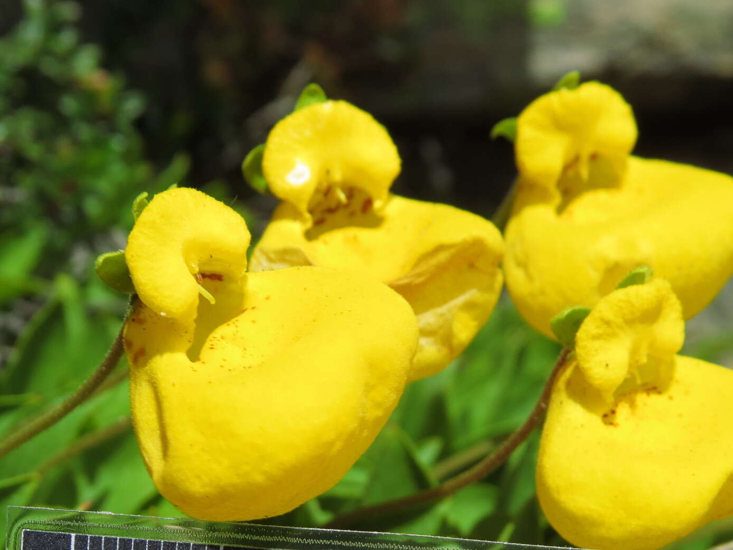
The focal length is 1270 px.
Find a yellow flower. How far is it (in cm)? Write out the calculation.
Location: (251, 364)
Edge pixels: (150, 201), (329, 487)
Size in the image = sqrt((329 - 150)^2 + (487 - 201)^2) = 337 px
Actual size: about 2.2 cm
Depth = focal length * actual size / size in the image = 1270 * 2.2 / 337 = 8.3 cm
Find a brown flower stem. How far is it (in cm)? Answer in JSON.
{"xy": [11, 445], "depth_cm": 9.9}
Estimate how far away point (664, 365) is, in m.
0.090
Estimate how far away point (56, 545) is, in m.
0.087
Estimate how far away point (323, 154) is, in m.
0.098
